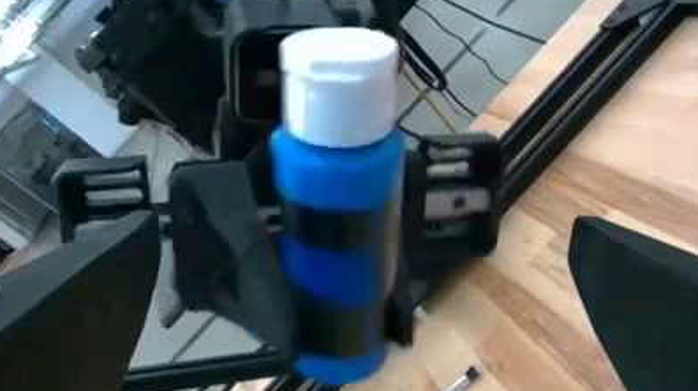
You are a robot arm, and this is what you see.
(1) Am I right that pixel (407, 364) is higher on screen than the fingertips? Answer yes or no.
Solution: no
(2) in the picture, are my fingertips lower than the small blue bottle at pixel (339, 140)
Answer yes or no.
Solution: yes
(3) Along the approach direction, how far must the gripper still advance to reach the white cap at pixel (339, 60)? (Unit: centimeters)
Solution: around 2.4 centimeters
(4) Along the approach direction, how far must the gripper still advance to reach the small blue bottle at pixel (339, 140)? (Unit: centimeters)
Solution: around 2.5 centimeters
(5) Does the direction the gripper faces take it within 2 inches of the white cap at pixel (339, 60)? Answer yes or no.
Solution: yes
